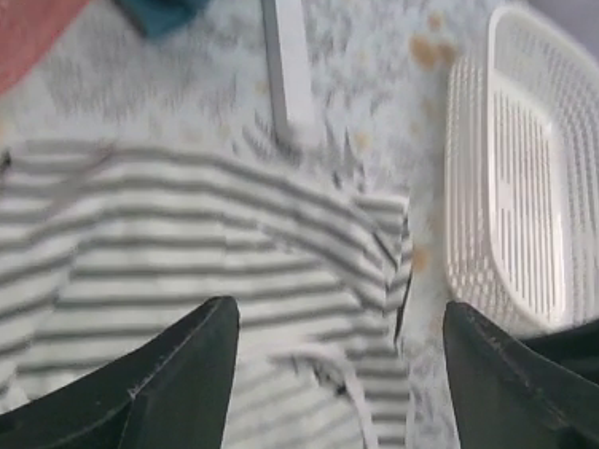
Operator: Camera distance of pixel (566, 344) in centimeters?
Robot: 40.4 cm.
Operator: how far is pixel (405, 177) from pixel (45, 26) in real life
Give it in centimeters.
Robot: 33.4 cm.
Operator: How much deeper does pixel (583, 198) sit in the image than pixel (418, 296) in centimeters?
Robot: 14.9 cm.
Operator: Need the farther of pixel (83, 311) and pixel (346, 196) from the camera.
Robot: Pixel (346, 196).
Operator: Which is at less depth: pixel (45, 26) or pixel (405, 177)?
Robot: Pixel (45, 26).
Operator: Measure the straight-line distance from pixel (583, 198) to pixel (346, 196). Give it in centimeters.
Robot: 37.3 cm.
